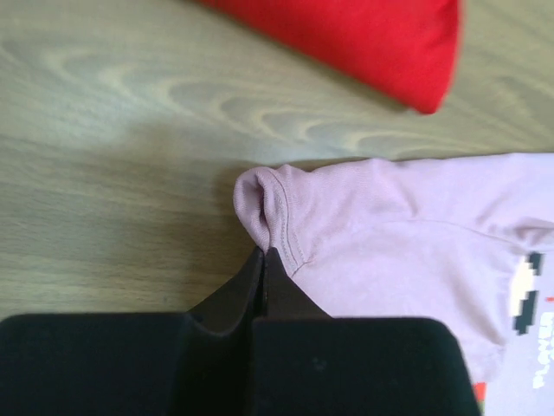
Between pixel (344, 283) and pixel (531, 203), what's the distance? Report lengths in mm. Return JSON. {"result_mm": 184}
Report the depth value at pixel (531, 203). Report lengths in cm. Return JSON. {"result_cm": 27.5}
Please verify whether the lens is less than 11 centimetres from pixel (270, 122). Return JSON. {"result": false}
